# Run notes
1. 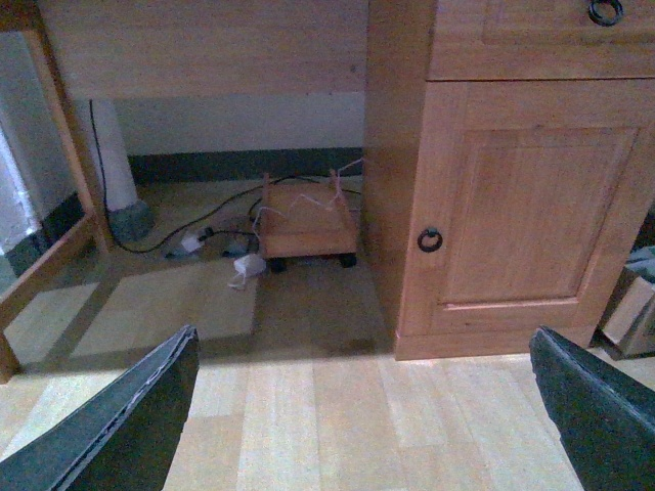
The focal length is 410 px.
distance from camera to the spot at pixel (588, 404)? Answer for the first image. Approx. 8.1 centimetres
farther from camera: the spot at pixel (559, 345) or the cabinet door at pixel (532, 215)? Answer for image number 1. The cabinet door at pixel (532, 215)
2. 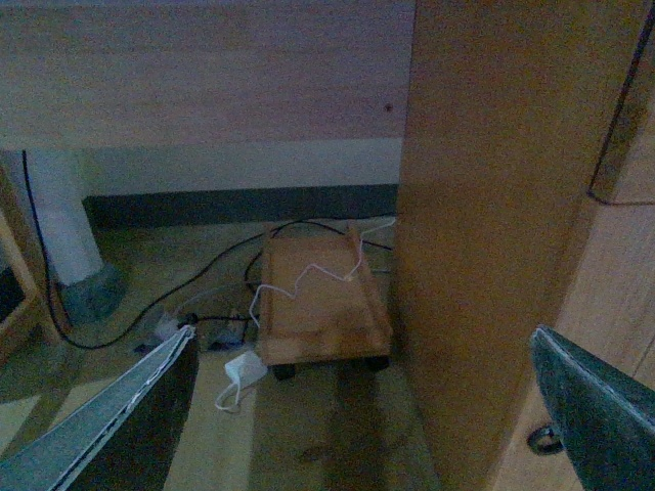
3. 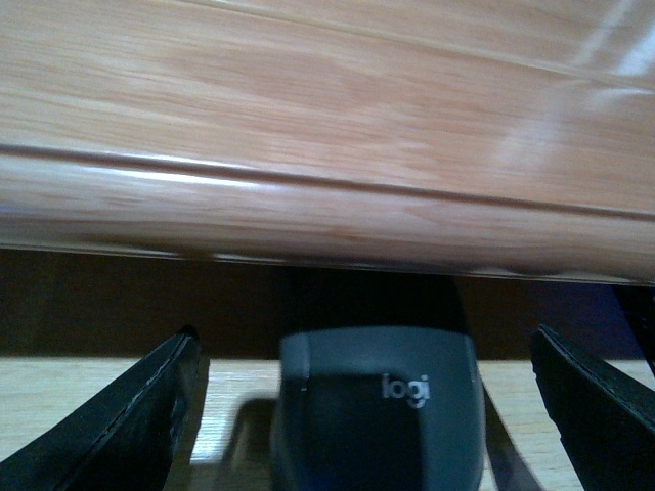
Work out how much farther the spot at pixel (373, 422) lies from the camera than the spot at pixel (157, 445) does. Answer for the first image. Approx. 62.3 centimetres
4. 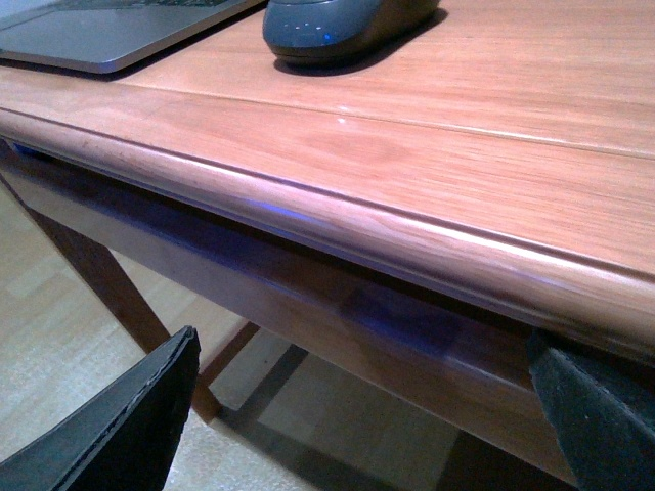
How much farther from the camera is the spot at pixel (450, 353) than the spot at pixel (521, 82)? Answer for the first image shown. Approx. 26.3 centimetres
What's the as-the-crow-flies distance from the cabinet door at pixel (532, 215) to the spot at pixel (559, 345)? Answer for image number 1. Approx. 67.5 centimetres
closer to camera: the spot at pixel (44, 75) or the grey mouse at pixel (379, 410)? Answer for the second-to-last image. The spot at pixel (44, 75)
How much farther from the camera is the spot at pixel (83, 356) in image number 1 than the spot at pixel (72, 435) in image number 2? 77.0 centimetres
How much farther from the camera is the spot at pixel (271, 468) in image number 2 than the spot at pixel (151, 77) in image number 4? 42.4 centimetres
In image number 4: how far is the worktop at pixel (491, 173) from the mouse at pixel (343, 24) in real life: Approx. 10.4 centimetres
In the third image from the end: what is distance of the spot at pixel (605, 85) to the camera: Approx. 23.2 centimetres
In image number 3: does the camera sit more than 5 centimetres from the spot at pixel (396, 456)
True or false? True
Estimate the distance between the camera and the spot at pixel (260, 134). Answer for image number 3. Approx. 6.5 centimetres
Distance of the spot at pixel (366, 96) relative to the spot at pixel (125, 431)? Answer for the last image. Approx. 13.9 centimetres
